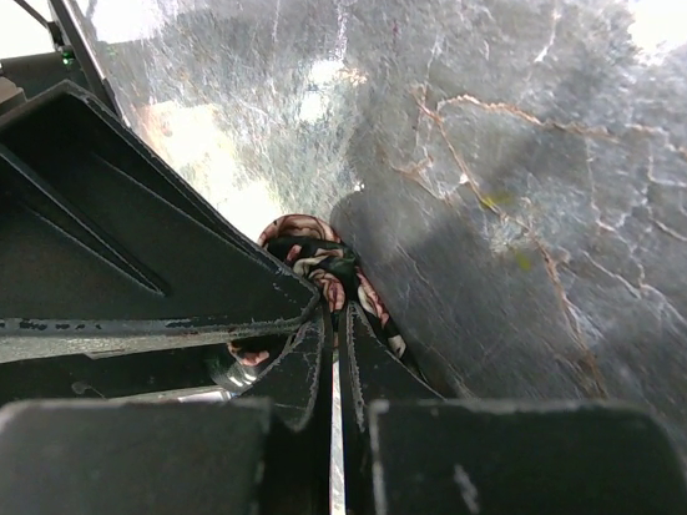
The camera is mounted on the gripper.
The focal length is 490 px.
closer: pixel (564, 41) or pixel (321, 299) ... Pixel (564, 41)
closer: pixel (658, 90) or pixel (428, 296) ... Pixel (658, 90)
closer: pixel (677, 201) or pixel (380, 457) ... Pixel (380, 457)
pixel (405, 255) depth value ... 122 mm
